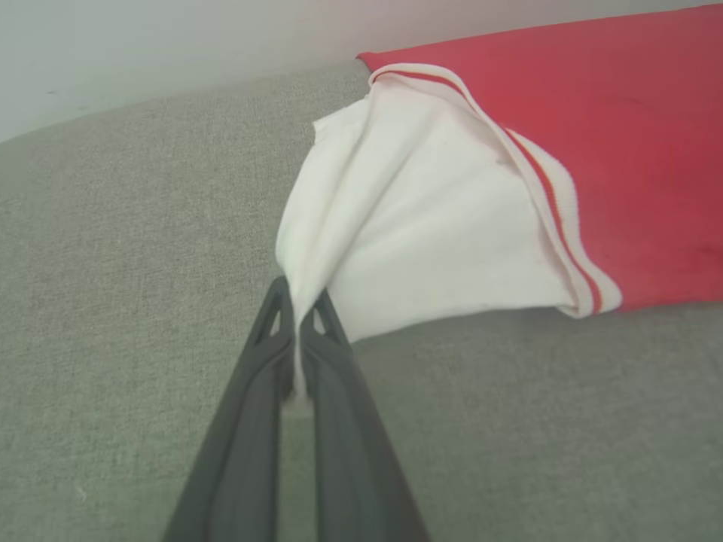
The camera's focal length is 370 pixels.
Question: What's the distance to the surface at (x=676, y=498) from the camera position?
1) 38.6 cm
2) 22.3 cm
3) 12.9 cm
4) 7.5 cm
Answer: 3

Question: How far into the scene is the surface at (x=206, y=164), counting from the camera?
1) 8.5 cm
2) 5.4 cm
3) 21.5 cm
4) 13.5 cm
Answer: 3

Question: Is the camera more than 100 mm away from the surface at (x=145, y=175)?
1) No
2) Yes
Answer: 2

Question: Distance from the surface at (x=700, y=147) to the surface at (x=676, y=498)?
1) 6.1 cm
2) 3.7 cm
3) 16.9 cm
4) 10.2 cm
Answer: 3

